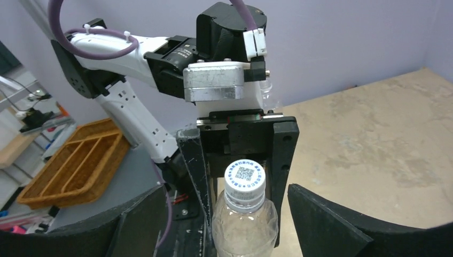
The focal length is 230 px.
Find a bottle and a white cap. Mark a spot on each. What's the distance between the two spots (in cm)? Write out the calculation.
Bottle: at (244, 217), depth ≈ 17.0 cm
White cap: at (244, 172), depth ≈ 16.3 cm
Difference in the image plane ≈ 3.4 cm
Depth difference = 17.0 - 16.3 = 0.7 cm
Distance = √(difference in the image plane² + depth difference²) = √(3.4² + 0.7²) = 3.5 cm
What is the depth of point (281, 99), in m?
0.811
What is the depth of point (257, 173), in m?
0.163
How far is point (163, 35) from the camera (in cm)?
68.0
